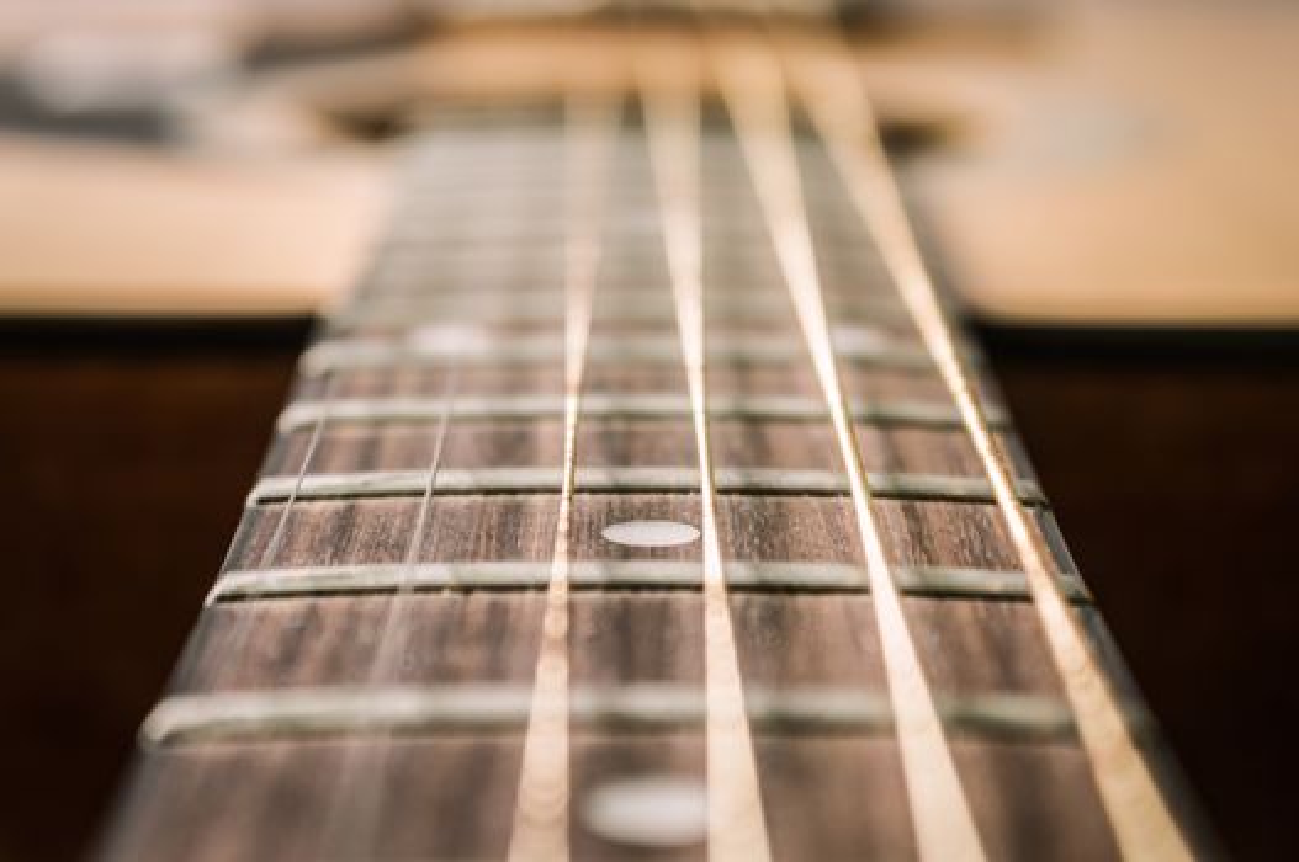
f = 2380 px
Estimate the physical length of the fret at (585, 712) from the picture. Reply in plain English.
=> It measures roughly 5.1 centimeters.
